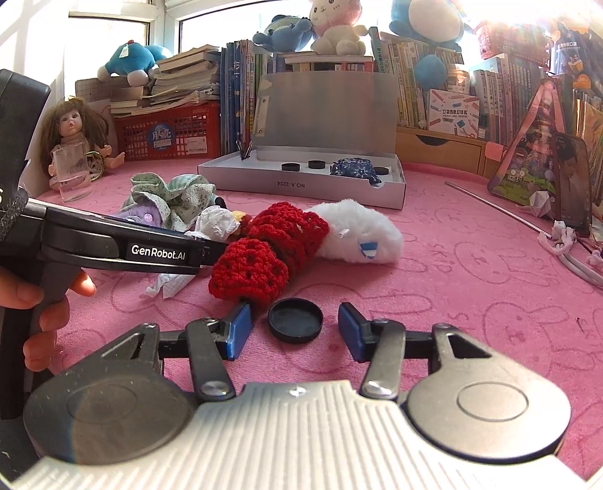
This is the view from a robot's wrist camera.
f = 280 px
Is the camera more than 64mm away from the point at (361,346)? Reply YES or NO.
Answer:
YES
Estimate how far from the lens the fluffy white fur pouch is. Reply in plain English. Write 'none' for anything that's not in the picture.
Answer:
The depth is 193mm.
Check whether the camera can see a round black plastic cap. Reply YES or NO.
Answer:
YES
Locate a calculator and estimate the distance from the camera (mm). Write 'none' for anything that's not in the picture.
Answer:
none
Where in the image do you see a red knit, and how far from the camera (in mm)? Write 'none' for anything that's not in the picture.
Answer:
(271,252), 172mm
